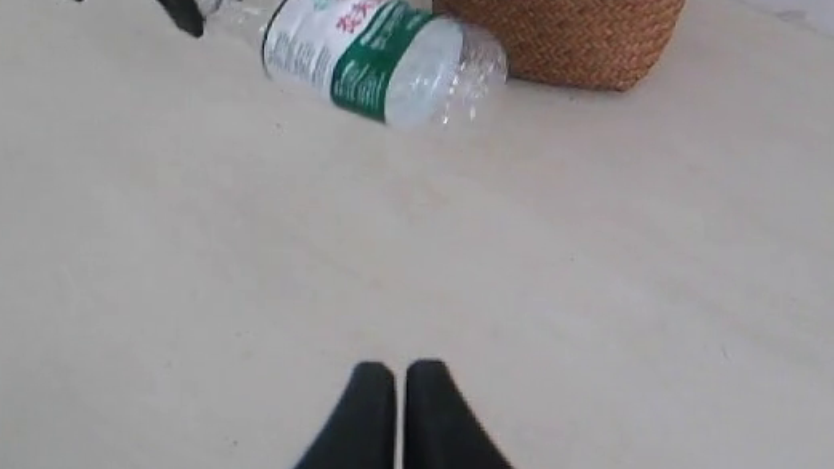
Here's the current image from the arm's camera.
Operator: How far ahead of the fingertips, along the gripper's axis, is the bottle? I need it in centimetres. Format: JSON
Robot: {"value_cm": 27.9}
